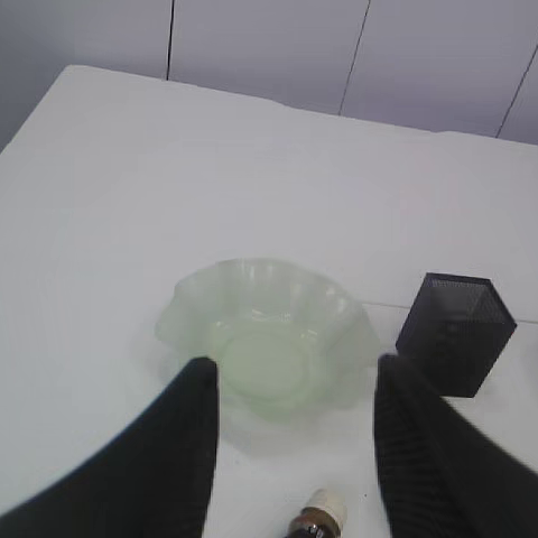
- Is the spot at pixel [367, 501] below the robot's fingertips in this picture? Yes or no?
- yes
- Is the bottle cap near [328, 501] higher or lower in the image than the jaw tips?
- lower
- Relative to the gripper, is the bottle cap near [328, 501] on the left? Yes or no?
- no
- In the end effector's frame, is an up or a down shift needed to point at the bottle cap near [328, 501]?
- down
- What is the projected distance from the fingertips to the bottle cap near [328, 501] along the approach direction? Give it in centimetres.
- ~22.6 cm
